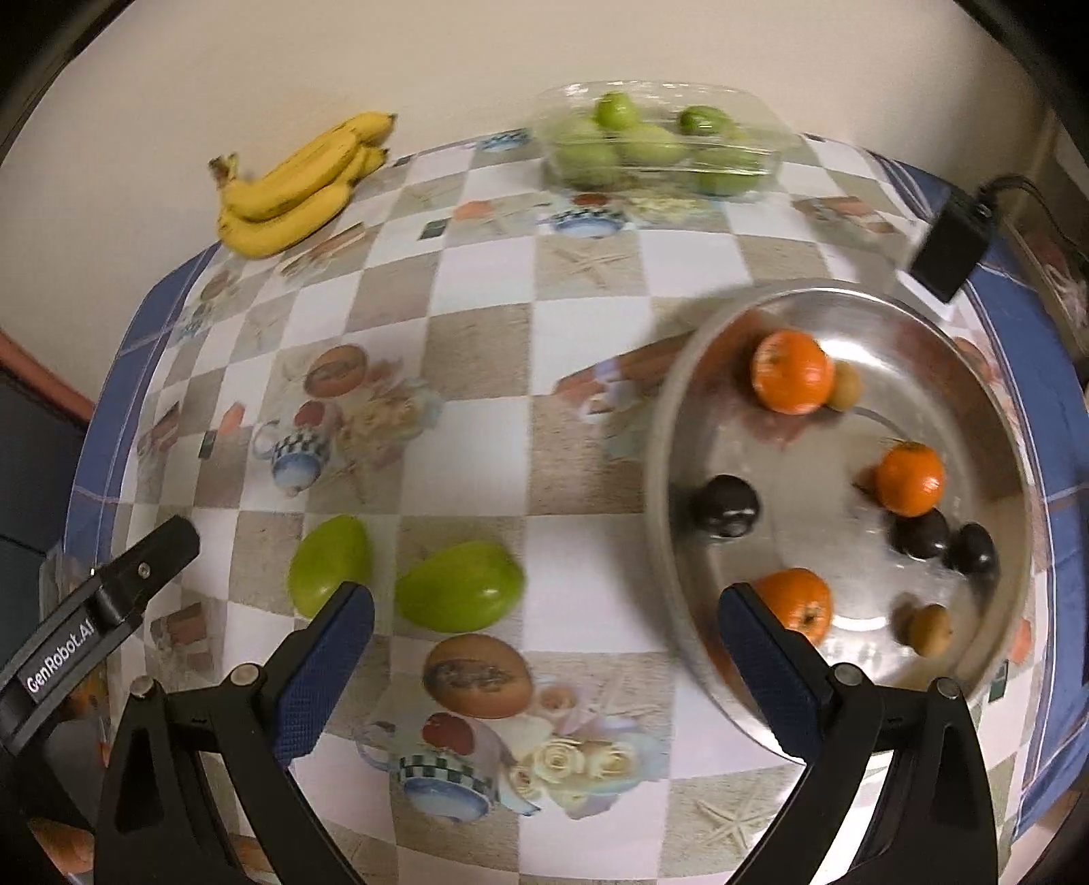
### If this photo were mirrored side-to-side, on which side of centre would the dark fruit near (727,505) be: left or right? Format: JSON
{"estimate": "left"}

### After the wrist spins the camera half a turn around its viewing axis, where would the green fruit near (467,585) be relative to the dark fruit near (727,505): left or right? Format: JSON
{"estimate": "right"}

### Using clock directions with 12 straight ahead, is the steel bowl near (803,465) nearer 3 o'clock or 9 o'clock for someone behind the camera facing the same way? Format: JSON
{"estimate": "3 o'clock"}

